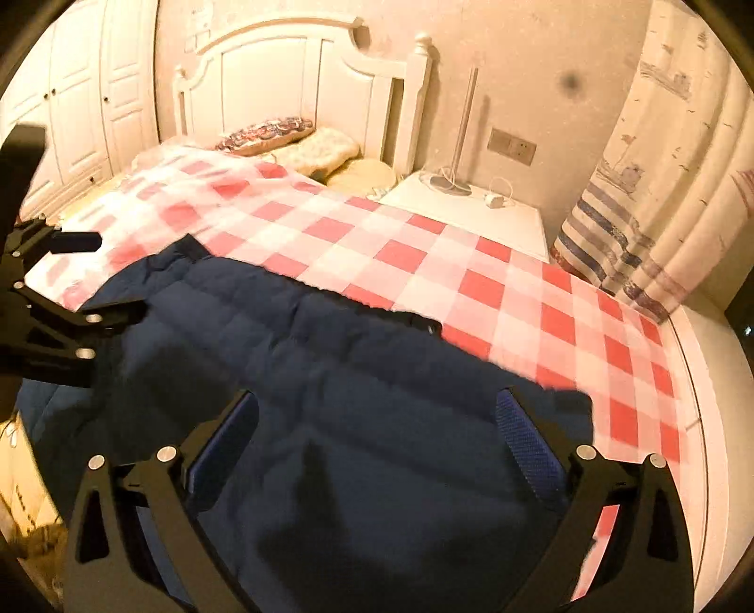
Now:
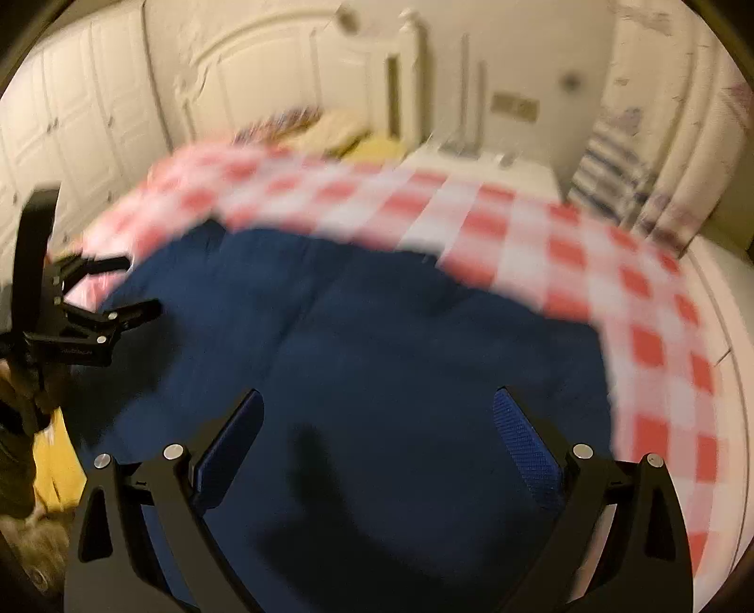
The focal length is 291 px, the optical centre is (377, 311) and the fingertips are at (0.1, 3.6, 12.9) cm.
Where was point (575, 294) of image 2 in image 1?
[564, 369]
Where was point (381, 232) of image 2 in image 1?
[377, 285]
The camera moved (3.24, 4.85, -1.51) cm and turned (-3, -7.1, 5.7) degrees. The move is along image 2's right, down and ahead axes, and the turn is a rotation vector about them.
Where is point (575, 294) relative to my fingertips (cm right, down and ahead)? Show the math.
Same point in image 1: (564, 369)
Lens distortion: large, but it has little effect on this depth
Corrected for the turn = (564, 369) rotated by (3, 7.1, -5.7) degrees = (623, 336)
Disparity in x = 623 - 575 = 48 px
Pixels from centre = 623 - 377 = 246 px
Depth = (focal length * move right - pixels from centre * move ahead) / disparity = (291 * 3.24 - 246 * (-1.51)) / 48 = (942.84 - (-371.46)) / 48 = 1314.3 / 48 = 27.4 cm
Right of the camera ~ 22.5 cm
Down from the camera ~ -1.9 cm
From the fingertips = (right, down, depth) - fingertips = (22.5, -1.9, 27.4) - (0.1, 3.6, 12.9) = (22.4, -5.5, 14.5) cm
Would closing now pinch that exact spot? no
